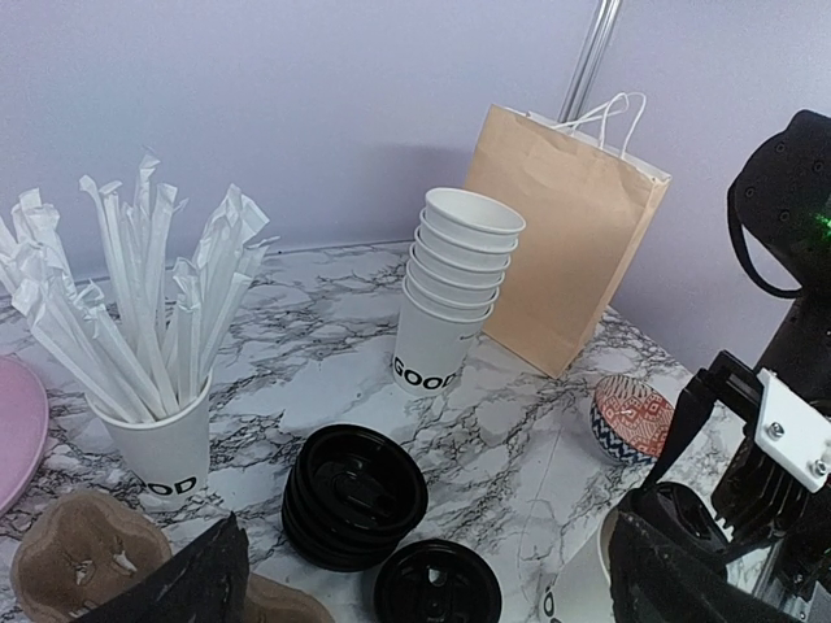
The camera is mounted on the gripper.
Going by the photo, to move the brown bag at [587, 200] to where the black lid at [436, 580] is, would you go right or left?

left

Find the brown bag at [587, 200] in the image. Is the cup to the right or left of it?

left

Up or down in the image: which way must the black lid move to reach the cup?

up

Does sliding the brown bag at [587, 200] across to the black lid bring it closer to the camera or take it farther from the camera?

closer

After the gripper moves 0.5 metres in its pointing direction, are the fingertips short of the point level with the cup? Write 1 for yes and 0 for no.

0

